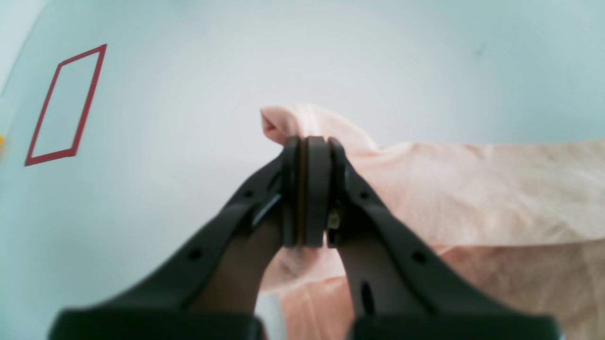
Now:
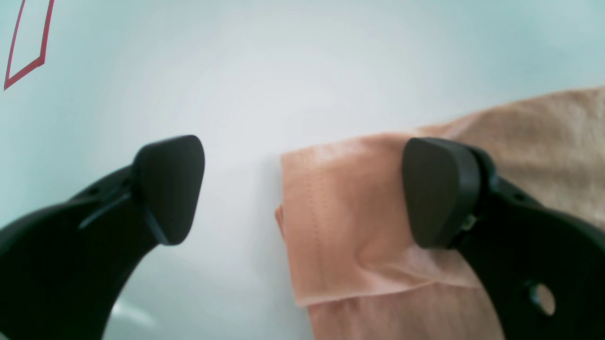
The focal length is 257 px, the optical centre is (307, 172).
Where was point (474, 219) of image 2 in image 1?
on the gripper
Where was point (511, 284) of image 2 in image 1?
on the gripper
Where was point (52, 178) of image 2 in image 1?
[58, 249]
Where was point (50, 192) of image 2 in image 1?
[52, 263]
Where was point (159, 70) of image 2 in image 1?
[176, 171]
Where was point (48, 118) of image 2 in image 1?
[69, 195]
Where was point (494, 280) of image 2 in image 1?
on the gripper
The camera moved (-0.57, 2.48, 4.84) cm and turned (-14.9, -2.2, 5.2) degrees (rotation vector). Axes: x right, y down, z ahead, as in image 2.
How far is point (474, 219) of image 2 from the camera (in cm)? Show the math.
Same point in image 1: it moves with the camera, so can't triangulate
Depth: about 7.0 cm
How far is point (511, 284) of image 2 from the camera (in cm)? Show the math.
Same point in image 1: it moves with the camera, so can't triangulate
Depth: about 6.0 cm
